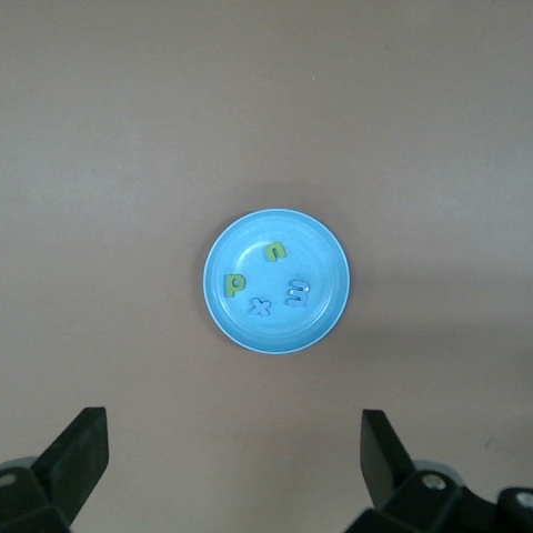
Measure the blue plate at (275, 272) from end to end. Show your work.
Real size ≈ 19.9 cm
Endpoints: (203, 281), (349, 281)
Size in pixels = 349 - 203 = 146 px
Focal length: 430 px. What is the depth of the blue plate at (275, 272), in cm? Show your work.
Distance = focal length · real size / size in pixels = 430 · 19.9 / 146 = 58.6 cm
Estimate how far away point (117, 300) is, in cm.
60.4
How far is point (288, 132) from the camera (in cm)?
59.2
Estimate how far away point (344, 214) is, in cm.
60.8
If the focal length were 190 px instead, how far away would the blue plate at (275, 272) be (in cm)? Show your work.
Distance = focal length · real size / size in pixels = 190 · 19.9 / 146 = 25.9 cm
